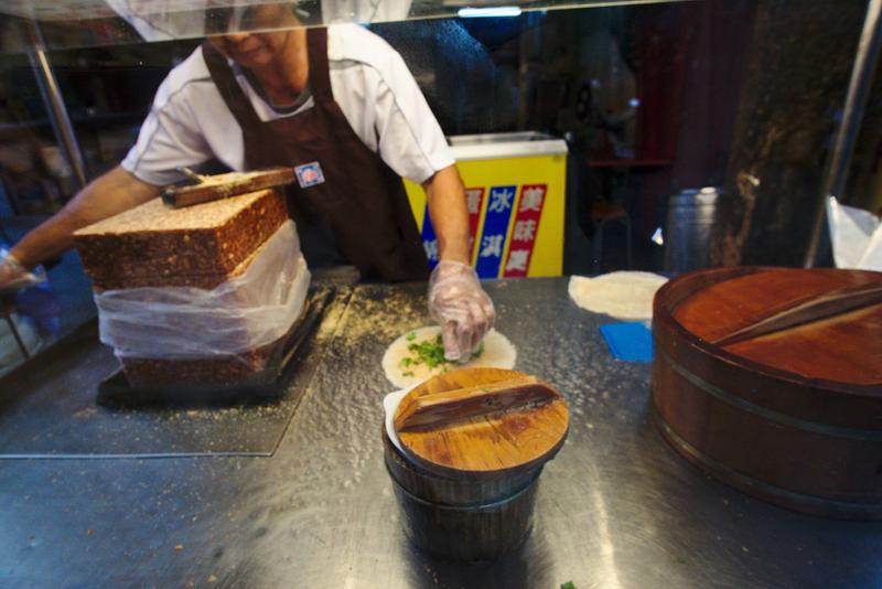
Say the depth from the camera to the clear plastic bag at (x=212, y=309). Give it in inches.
33.0

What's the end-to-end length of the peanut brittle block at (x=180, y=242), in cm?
31.7

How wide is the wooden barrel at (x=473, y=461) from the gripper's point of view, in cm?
21.5

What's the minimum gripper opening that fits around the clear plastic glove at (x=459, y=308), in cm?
11.1

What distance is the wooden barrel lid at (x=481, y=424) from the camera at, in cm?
60.2

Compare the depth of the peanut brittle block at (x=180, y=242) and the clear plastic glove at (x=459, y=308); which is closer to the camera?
peanut brittle block

